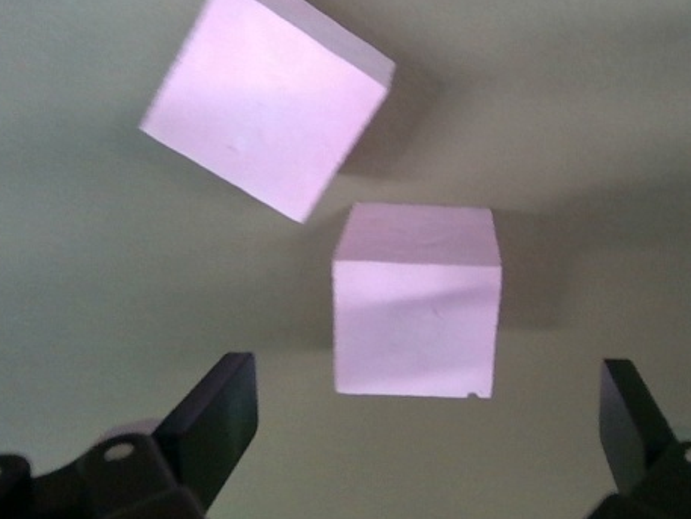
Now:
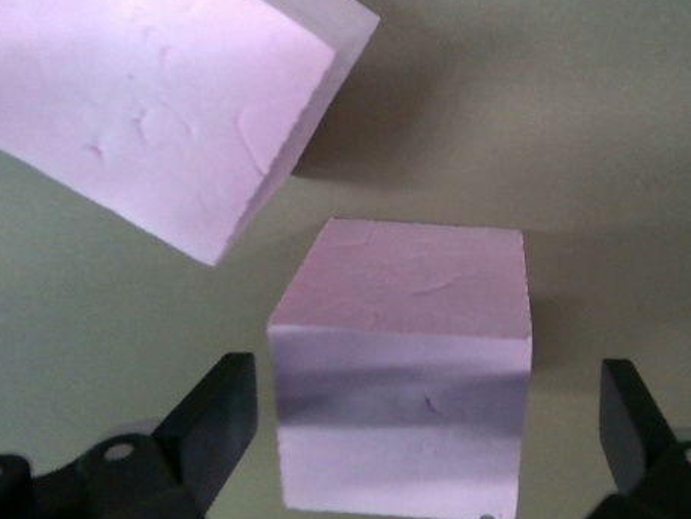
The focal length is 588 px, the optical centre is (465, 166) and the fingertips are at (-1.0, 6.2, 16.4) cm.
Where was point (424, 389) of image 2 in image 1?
[431, 303]
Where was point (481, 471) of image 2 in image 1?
[468, 361]
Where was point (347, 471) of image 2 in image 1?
[378, 363]
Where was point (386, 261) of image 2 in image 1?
[401, 227]
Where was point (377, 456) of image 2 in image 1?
[398, 351]
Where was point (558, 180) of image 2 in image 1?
[515, 172]
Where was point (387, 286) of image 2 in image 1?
[405, 240]
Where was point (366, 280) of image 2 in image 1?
[390, 237]
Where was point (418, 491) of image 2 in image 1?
[426, 376]
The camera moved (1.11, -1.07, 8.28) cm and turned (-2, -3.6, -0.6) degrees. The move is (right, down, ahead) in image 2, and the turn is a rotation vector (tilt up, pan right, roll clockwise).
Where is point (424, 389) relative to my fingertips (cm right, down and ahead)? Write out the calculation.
Same point in image 1: (431, 303)
Lens distortion: small
Without the rotation = (431, 303) rotated by (2, 3.6, 0.6) degrees = (467, 281)
Shift in y = 281 - 389 = -108 px
Pixels from centre = 281 - 166 = 115 px
Depth = (focal length × move down - pixels from centre × move ahead) / shift = (588 × (-1.07) - 115 × 8.28) / (-108) = (-629.16 - 952.2) / (-108) = -1581.36 / (-108) = 14.6 cm
Right of the camera = (x - centre x) × depth / focal length = (424 - 465) × 14.6 / 588 = -1.0 cm
Down from the camera = (y - centre y) × depth / focal length = (389 - 166) × 14.6 / 588 = 5.5 cm
From the fingertips = (right, down, depth) - fingertips = (-1.0, 5.5, 14.6) - (-1.0, 6.2, 16.4) = (0.0, -0.7, -1.8) cm
Between the fingers? yes
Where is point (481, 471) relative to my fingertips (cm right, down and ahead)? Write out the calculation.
Same point in image 1: (468, 361)
Lens distortion: small
Without the rotation = (468, 361) rotated by (2, 3.6, 0.6) degrees = (503, 339)
Shift in y = 339 - 471 = -132 px
Pixels from centre = 339 - 166 = 173 px
Depth = (focal length × move down - pixels from centre × move ahead) / shift = (588 × (-1.07) - 173 × 8.28) / (-132) = (-629.16 - 1432.44) / (-132) = -2061.6 / (-132) = 15.6 cm
Right of the camera = (x - centre x) × depth / focal length = (481 - 465) × 15.6 / 588 = 0.4 cm
Down from the camera = (y - centre y) × depth / focal length = (471 - 166) × 15.6 / 588 = 8.1 cm
From the fingertips = (right, down, depth) - fingertips = (0.4, 8.1, 15.6) - (-1.0, 6.2, 16.4) = (1.4, 1.9, -0.8) cm
Between the fingers? no
